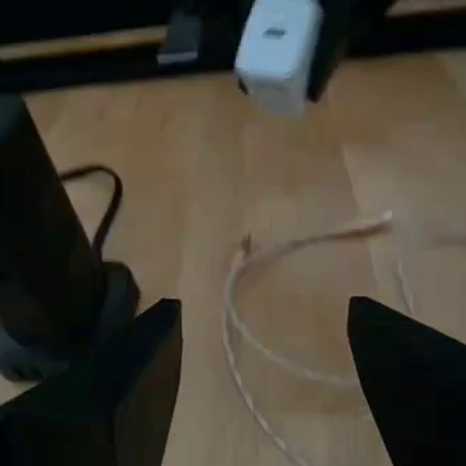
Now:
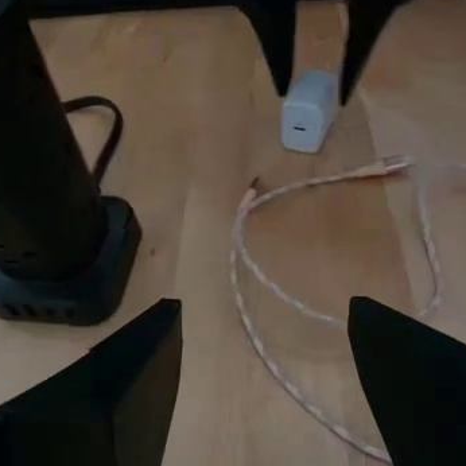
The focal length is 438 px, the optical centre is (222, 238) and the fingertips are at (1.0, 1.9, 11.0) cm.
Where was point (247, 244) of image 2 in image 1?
[236, 304]
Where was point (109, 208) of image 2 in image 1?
[109, 274]
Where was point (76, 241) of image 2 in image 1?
[77, 308]
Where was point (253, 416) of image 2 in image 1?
out of view
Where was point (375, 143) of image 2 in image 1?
[357, 199]
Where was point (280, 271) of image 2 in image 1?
[267, 329]
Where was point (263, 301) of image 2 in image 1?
[250, 359]
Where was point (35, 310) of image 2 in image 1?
[41, 372]
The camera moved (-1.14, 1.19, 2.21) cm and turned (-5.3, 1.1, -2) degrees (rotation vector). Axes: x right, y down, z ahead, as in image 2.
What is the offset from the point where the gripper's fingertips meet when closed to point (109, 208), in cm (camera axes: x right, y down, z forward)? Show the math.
Match in image 1: (109, 274)
Lens distortion: small
With the camera's turn undone = (109, 274) rotated by (5.3, -1.1, 2) degrees = (100, 229)
Parallax in y = 229 - 208 = 21 px
Pixels from centre = 229 - 238 = -9 px
Depth = (focal length * move down - pixels from centre * move ahead) / parallax = (438 * 1.19 - (-9) * 2.21) / 21 = (521.22 - (-19.89)) / 21 = 541.11 / 21 = 25.8 cm
Right of the camera = (x - centre x) * depth / focal length = (109 - 222) * 25.8 / 438 = -6.7 cm
Down from the camera = (y - centre y) * depth / focal length = (208 - 238) * 25.8 / 438 = -1.8 cm
From the fingertips = (right, down, depth) - fingertips = (-6.7, -1.8, 25.8) - (1.0, 1.9, 11.0) = (-7.7, -3.7, 14.8) cm
Between the fingers? no
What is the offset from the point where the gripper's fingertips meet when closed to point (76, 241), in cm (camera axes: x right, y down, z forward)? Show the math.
Match in image 1: (77, 308)
Lens distortion: small
With the camera's turn undone = (77, 308) rotated by (5.3, -1.1, 2) degrees = (67, 262)
Parallax in y = 262 - 241 = 21 px
Pixels from centre = 262 - 238 = 24 px
Depth = (focal length * move down - pixels from centre * move ahead) / parallax = (438 * 1.19 - 24 * 2.21) / 21 = (521.22 - 53.04) / 21 = 468.18 / 21 = 22.3 cm
Right of the camera = (x - centre x) * depth / focal length = (76 - 222) * 22.3 / 438 = -7.4 cm
Down from the camera = (y - centre y) * depth / focal length = (241 - 238) * 22.3 / 438 = 0.2 cm
From the fingertips = (right, down, depth) - fingertips = (-7.4, 0.2, 22.3) - (1.0, 1.9, 11.0) = (-8.4, -1.7, 11.3) cm
Between the fingers? no
